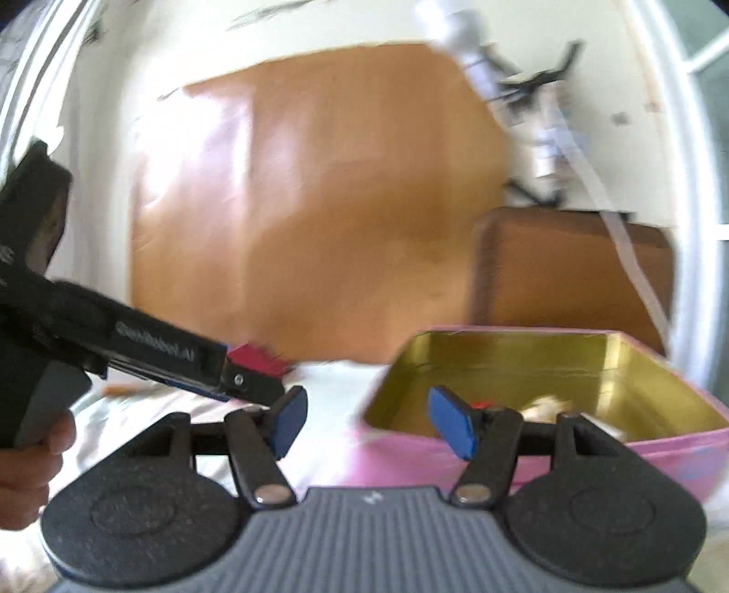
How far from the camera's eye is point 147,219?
0.602 meters

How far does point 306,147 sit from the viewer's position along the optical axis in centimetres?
49.1

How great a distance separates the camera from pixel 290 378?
480 mm

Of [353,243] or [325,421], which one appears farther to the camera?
[353,243]

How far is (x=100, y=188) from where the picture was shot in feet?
2.122

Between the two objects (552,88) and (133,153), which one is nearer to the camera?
(552,88)

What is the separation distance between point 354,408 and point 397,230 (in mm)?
265

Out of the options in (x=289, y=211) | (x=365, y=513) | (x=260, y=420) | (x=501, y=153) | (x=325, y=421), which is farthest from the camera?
(x=289, y=211)

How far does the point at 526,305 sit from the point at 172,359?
0.465m

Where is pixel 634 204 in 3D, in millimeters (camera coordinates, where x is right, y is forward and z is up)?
(445, 425, 184)

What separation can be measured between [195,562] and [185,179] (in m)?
0.694

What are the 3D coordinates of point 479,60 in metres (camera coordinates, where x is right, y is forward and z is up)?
(0.139, 0.337, 0.331)

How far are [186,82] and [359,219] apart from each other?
0.548 metres

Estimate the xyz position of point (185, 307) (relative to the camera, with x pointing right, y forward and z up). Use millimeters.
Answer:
(-375, 602, 10)

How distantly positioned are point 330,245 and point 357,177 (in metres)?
0.113

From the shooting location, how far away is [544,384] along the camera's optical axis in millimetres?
424

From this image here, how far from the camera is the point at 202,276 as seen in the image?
1.894 feet

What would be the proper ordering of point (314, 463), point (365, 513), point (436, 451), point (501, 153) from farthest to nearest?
point (501, 153), point (314, 463), point (436, 451), point (365, 513)

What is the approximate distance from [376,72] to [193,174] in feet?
1.271

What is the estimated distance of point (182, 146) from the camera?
21.67 inches

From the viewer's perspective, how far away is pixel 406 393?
40.9 centimetres

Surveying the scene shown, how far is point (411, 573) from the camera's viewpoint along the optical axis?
0.122 feet

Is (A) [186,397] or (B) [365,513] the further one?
(A) [186,397]
